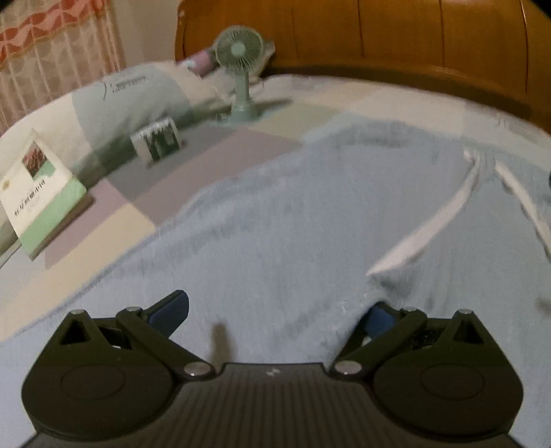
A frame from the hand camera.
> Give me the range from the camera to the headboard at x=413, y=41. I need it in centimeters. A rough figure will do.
Close to 48 cm.
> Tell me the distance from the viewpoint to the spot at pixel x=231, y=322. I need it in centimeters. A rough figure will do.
Roughly 17 cm from the viewpoint.
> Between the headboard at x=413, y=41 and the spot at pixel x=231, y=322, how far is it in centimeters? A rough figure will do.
Estimated: 79 cm.
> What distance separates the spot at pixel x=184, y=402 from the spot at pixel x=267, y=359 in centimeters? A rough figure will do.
About 12 cm, straight-line.
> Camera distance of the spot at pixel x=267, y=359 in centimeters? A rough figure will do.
It's 15 cm away.
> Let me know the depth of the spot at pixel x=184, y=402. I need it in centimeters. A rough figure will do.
Around 4 cm.
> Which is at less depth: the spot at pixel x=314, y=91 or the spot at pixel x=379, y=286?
The spot at pixel x=379, y=286 is closest.
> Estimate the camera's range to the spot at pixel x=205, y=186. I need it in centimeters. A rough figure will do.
32 cm or so.
